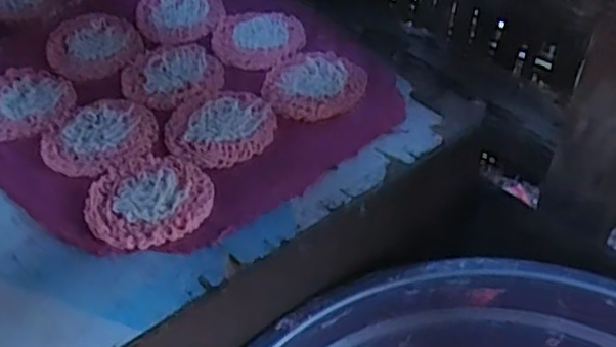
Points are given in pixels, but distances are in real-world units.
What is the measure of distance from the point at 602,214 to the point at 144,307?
0.365 meters

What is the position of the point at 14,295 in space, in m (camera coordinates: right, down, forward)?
(-0.174, 0.072, 0.383)

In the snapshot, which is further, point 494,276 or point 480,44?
point 480,44

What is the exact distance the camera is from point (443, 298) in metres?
0.478

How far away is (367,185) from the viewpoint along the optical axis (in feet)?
1.446

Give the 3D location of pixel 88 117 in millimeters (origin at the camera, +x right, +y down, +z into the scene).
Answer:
(-162, -42, 485)

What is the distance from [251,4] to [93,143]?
0.225 metres

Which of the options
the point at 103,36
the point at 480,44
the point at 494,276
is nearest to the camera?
the point at 494,276

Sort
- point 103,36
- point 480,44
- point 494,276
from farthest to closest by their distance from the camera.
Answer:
point 480,44 → point 103,36 → point 494,276

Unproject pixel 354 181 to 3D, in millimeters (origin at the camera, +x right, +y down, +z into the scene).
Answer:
(31, 6, 442)

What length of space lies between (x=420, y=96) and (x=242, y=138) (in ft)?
0.463

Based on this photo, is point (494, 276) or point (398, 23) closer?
point (494, 276)

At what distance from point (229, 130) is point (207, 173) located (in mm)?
42

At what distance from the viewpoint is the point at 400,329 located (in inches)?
19.08

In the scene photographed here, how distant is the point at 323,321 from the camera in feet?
1.462

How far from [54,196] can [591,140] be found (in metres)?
0.392

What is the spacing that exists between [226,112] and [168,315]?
0.573 ft

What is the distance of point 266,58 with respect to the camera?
0.548 m

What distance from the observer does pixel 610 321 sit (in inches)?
18.21

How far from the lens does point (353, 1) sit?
822 mm

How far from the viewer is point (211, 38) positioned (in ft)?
1.856

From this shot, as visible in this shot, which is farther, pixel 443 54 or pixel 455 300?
pixel 443 54

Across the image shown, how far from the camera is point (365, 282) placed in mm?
460
